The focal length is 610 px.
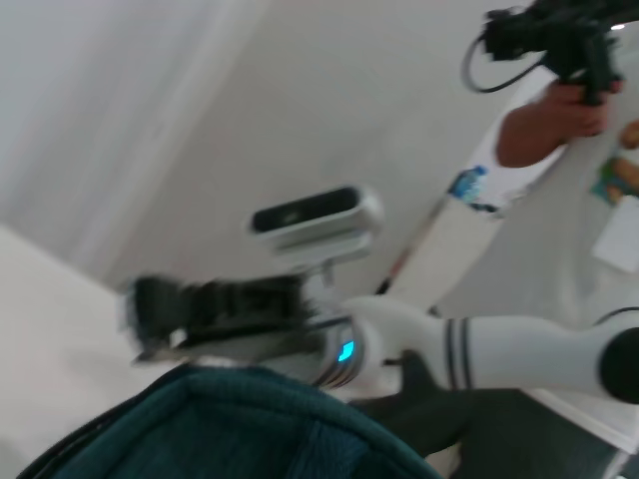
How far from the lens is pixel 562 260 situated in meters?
0.826

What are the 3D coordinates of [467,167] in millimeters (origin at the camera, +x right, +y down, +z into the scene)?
(439, -213, 1733)

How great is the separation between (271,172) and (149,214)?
35.5cm

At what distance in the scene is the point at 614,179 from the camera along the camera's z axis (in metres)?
0.793

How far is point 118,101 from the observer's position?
0.962 m

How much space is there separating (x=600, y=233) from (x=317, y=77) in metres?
0.996

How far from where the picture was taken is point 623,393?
48.3 centimetres

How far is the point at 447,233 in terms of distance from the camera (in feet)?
5.766

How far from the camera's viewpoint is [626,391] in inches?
18.94

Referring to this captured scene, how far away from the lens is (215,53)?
1.338m

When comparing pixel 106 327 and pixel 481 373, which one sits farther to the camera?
pixel 106 327

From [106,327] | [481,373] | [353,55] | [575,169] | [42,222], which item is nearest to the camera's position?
[481,373]

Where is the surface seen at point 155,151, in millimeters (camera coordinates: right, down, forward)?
(-355, -205, 1374)

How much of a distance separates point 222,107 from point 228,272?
0.467 meters

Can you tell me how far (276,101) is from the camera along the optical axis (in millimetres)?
1629

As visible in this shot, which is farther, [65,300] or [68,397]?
[65,300]

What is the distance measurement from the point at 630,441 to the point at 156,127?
3.298 ft

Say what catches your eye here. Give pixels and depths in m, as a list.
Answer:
- person [559, 109]: 0.769 m
